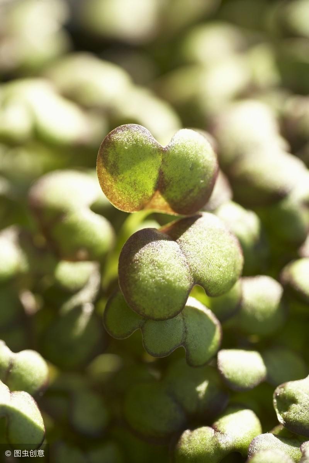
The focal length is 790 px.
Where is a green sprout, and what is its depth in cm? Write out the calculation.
Pixel: (156, 170)
Edges: (97, 163), (215, 176)
Span in pixels = √((215 − 97)² + (176 − 163)²) = 119 px
True span ≈ 1.3 cm
Distance = focal length × true span / span in pixels = 790 × 1.3 / 119 = 8.6 cm
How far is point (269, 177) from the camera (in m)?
0.096
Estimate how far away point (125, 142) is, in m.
0.079
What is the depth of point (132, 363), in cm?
9.6
